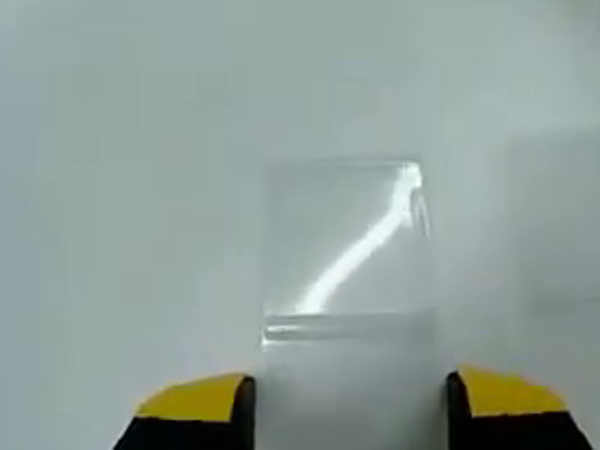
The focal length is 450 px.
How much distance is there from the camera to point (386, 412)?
119mm

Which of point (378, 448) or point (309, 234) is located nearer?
point (378, 448)

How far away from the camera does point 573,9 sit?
0.157 metres

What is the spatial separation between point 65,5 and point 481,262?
0.222 m

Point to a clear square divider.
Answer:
[341, 251]

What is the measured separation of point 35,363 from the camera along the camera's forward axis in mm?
133

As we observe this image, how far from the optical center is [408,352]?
12.4cm

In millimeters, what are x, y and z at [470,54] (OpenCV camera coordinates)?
(64, -64, 153)

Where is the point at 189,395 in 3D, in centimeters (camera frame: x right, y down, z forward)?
(-2.7, 4.1, 10.0)

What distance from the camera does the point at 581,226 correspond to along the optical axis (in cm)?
12.9

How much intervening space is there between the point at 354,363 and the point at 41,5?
0.228 metres

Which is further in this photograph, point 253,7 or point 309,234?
point 253,7

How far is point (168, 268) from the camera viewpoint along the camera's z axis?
14.0 cm

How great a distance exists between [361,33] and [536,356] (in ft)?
0.431

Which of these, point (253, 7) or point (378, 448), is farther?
point (253, 7)

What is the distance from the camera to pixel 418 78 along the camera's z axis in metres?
0.152

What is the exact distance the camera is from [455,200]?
0.137 m

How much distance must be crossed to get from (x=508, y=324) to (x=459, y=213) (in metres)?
0.038
